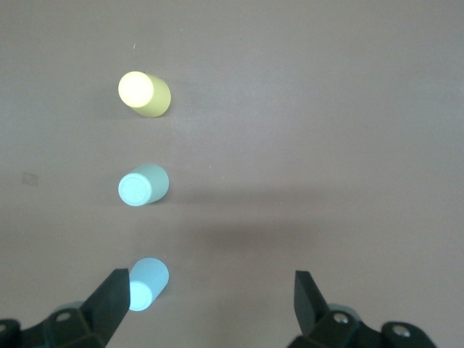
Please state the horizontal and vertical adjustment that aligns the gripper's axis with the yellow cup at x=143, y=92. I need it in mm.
left 129 mm and up 157 mm
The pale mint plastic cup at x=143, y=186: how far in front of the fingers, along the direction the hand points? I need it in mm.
301 mm
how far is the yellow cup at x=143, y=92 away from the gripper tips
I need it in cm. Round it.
36 cm
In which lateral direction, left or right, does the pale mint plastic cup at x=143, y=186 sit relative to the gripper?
left
